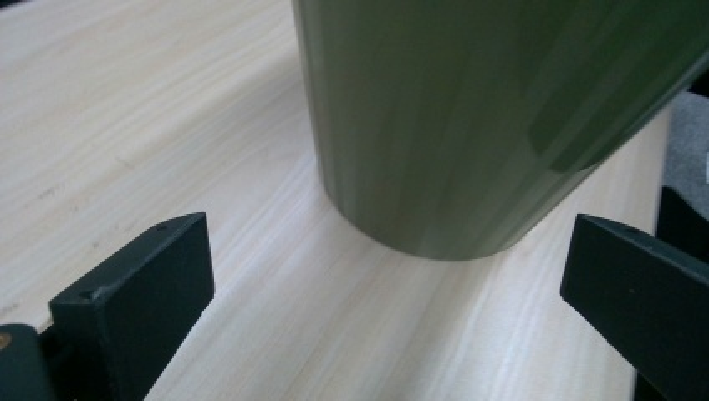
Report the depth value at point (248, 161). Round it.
26 cm
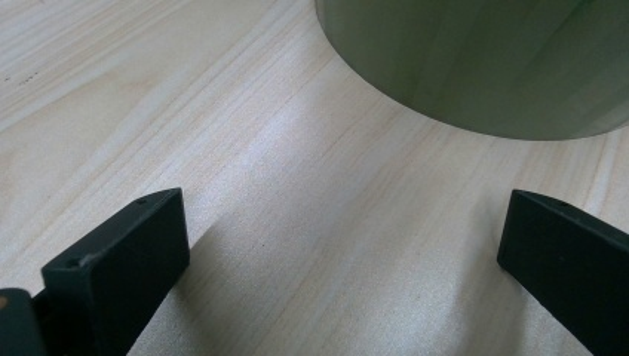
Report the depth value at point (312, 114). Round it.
12 cm
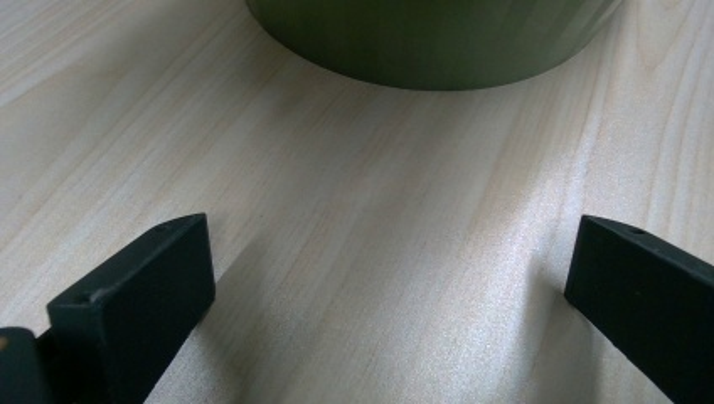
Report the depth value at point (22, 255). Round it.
10 cm
